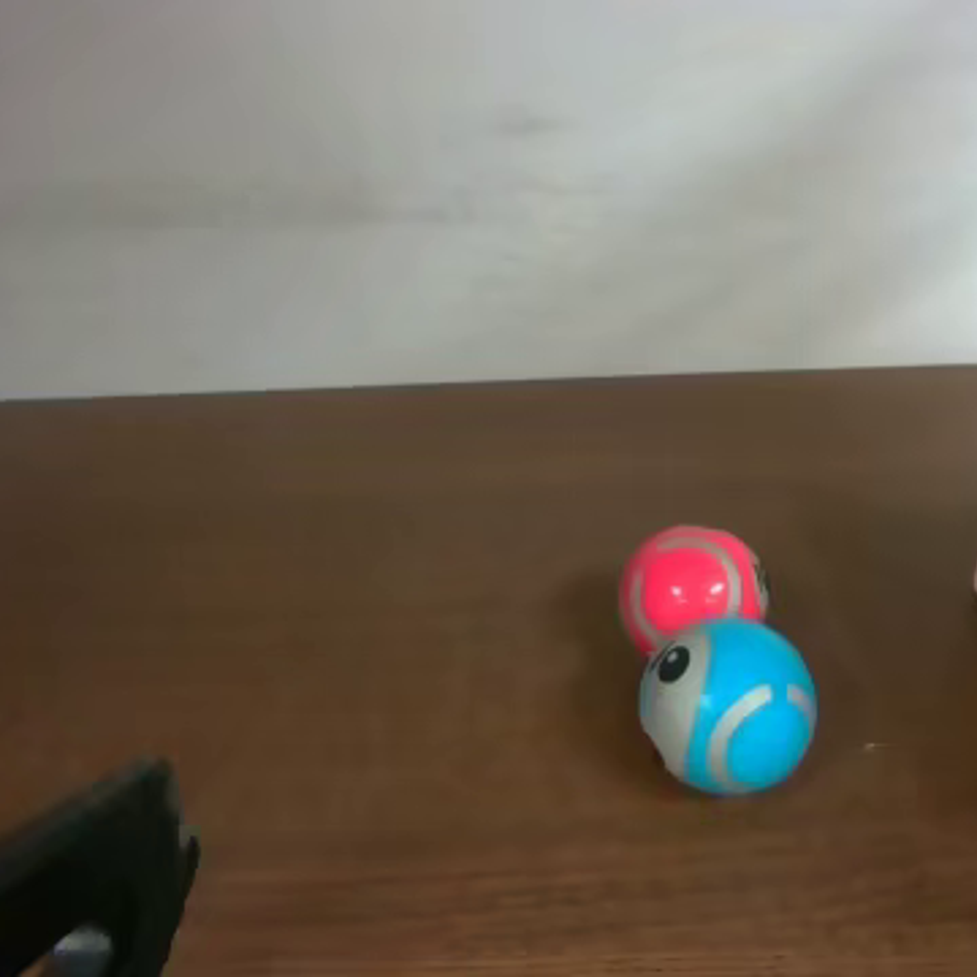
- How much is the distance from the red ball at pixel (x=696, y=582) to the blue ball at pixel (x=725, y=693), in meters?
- 0.061 meters
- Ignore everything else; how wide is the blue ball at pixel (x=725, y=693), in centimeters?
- 5.4 centimeters
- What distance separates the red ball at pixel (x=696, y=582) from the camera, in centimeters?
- 32.8 centimeters
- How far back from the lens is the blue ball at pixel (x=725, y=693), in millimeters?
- 275 millimeters
